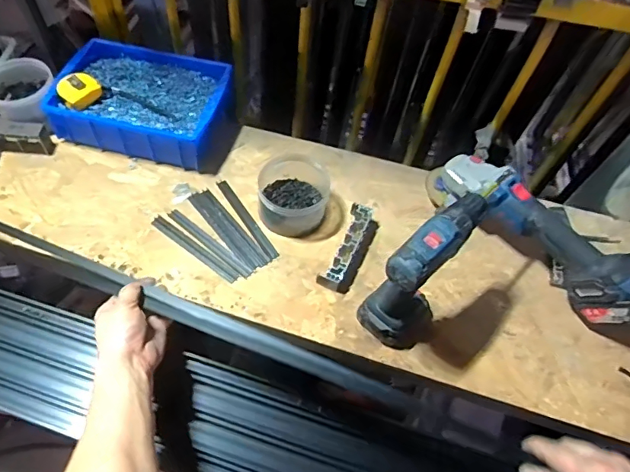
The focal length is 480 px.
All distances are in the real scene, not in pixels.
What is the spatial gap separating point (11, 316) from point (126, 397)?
0.329 meters

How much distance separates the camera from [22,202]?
30.50 inches

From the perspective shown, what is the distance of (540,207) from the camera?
0.740 metres

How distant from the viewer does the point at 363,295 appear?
0.747m

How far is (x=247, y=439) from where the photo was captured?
0.614 meters

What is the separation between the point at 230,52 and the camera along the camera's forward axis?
1.026 m

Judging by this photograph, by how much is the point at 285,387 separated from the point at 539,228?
17.29 inches

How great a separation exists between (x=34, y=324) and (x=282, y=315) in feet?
1.206

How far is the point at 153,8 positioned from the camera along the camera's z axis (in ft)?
3.362

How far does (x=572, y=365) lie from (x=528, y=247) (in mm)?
194

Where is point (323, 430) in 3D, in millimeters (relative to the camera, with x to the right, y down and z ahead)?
(8, 259, 632)

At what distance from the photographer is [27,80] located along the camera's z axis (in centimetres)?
85.8

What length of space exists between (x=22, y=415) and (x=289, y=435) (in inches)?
14.04

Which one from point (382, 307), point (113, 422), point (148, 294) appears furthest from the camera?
point (382, 307)

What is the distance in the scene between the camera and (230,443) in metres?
0.608

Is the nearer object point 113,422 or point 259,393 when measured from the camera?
point 113,422

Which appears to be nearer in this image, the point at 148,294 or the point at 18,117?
the point at 148,294

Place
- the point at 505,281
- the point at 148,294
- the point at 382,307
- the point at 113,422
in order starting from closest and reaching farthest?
the point at 113,422
the point at 148,294
the point at 382,307
the point at 505,281

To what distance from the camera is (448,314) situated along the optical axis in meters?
0.754

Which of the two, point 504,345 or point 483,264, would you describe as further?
point 483,264

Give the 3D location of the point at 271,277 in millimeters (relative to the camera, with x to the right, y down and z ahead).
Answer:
(-72, 67, 751)

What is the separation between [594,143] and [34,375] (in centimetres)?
191.6

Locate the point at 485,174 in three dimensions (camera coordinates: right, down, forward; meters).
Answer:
(0.259, -0.094, 0.775)
